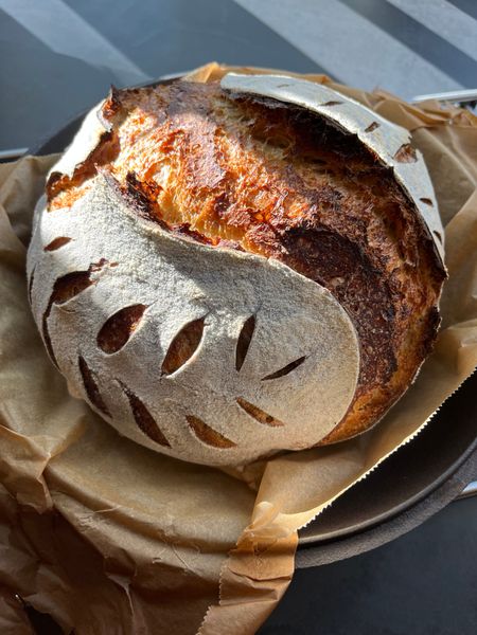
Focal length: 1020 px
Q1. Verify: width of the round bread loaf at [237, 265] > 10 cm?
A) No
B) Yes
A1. B)

